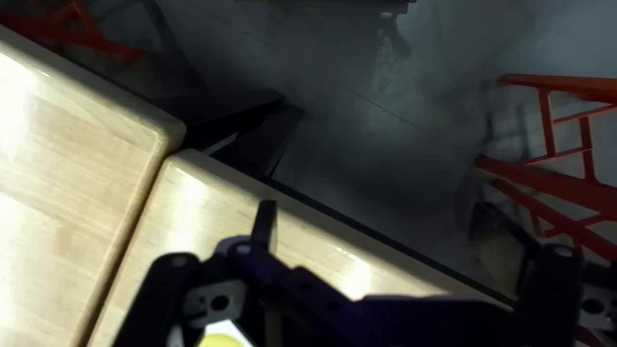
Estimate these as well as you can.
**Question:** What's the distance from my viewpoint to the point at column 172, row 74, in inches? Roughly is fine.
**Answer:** Somewhere near 46in.

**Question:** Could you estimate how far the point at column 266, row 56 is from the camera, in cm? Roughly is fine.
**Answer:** Looks like 115cm.

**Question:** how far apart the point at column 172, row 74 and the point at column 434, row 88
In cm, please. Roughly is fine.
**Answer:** 86cm or so.

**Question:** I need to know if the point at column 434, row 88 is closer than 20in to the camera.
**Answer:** No.

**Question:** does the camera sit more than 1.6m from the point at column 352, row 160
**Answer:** No.

